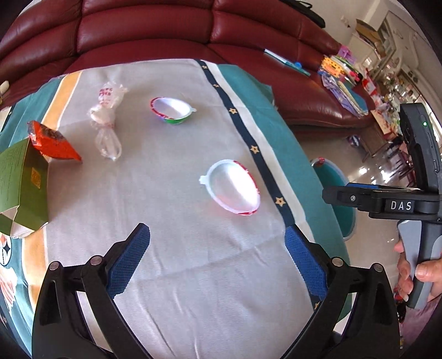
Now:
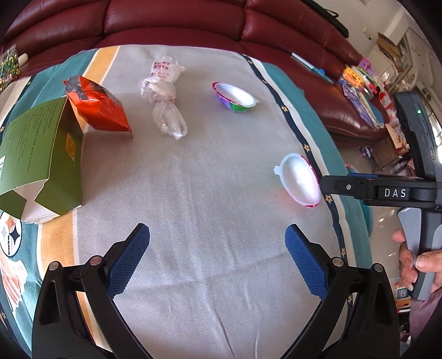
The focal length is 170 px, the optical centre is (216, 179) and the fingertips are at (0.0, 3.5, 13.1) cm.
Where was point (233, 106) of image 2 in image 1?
[167, 120]
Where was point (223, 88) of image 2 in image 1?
[162, 103]
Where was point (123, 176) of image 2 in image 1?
[75, 197]
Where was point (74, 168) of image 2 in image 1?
[40, 193]
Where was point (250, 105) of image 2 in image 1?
[183, 116]
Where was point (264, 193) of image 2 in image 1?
[194, 203]
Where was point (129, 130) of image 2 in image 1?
[78, 157]
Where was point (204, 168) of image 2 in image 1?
[136, 185]
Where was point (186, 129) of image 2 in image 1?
[120, 151]
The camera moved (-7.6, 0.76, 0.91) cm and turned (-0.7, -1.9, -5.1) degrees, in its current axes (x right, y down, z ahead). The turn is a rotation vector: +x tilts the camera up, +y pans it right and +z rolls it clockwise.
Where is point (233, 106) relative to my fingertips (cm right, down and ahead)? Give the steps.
Same point in image 1: (167, 120)
Lens distortion: too large to triangulate
Estimated depth ≈ 21.1 cm
Right of the camera ≈ 2.3 cm
Down from the camera ≈ -9.7 cm
From the fingertips = (right, down, depth) − fingertips = (2.3, -9.7, 21.1) − (0.0, 3.5, 13.1) = (2.3, -13.2, 8.0) cm
Between the fingers? no
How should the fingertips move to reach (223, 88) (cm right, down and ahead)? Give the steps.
Same point in image 1: (162, 103)
Lens distortion: too large to triangulate
Estimated depth ≈ 23.3 cm
Right of the camera ≈ 1.2 cm
Down from the camera ≈ -13.9 cm
From the fingertips = (right, down, depth) − fingertips = (1.2, -13.9, 23.3) − (0.0, 3.5, 13.1) = (1.2, -17.4, 10.2) cm
Between the fingers? no
